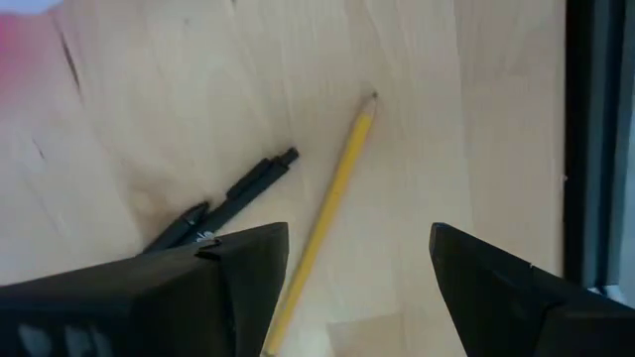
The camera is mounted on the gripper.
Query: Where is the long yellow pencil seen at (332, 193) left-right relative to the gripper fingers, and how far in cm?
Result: Left by 0.4 cm
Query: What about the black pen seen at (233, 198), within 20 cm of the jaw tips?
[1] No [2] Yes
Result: 2
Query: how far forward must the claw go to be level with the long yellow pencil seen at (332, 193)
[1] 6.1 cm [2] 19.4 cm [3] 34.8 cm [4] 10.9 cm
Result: 1
